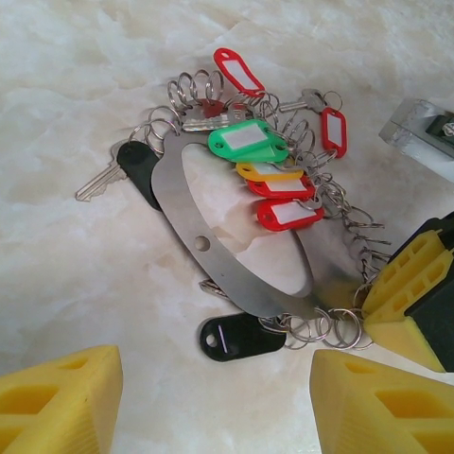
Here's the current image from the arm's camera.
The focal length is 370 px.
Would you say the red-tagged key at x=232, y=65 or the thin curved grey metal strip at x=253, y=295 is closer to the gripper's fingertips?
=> thin curved grey metal strip
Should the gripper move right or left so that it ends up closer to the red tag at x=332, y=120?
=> right
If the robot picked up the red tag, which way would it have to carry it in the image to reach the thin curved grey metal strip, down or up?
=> down
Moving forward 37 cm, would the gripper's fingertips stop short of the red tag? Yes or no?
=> no
